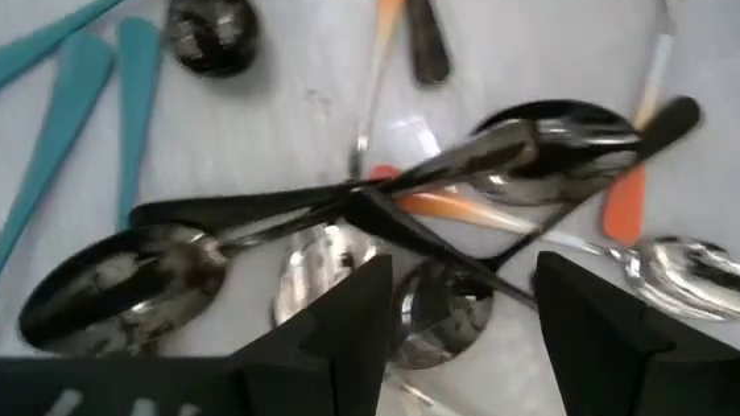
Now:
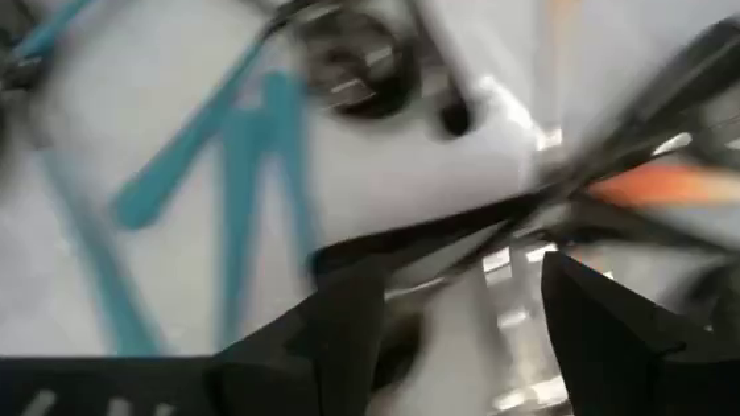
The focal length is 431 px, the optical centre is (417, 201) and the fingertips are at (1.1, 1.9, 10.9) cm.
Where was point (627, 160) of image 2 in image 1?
[420, 177]
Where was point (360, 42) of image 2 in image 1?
[219, 9]
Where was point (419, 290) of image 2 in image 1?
[231, 245]
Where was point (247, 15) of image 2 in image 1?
out of view
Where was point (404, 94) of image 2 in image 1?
[247, 61]
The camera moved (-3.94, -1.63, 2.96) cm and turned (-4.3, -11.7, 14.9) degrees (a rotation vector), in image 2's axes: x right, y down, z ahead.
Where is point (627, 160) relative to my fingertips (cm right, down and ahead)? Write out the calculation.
In image 1: (420, 177)
Lens distortion: small
Corrected for the turn = (420, 177) rotated by (4.3, 11.7, -14.9) degrees = (498, 132)
Disparity in x = 498 - 627 = -129 px
Pixels from centre = 498 - 417 = 81 px
Depth = (focal length × move right - pixels from centre × move ahead) / disparity = (431 × (-3.94) - 81 × 2.96) / (-129) = (-1698.14 - 239.76) / (-129) = -1937.9 / (-129) = 15.0 cm
Right of the camera = (x - centre x) × depth / focal length = (627 - 417) × 15.0 / 431 = 7.3 cm
Down from the camera = (y - centre y) × depth / focal length = (160 - 201) × 15.0 / 431 = -1.4 cm
From the fingertips = (right, down, depth) - fingertips = (7.3, -1.4, 15.0) - (1.1, 1.9, 10.9) = (6.2, -3.3, 4.1) cm
Between the fingers? no
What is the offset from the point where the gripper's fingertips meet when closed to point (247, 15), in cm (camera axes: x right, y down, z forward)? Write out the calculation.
In image 1: out of view, so can't triangulate
Estimated depth ≈ 17.4 cm
Right of the camera = (x - centre x) × depth / focal length = (247 - 417) × 17.4 / 431 = -6.9 cm
Down from the camera = (y - centre y) × depth / focal length = (15 - 201) × 17.4 / 431 = -7.5 cm
From the fingertips = (right, down, depth) - fingertips = (-6.9, -7.5, 17.4) - (1.1, 1.9, 10.9) = (-8.0, -9.4, 6.5) cm
Between the fingers? no
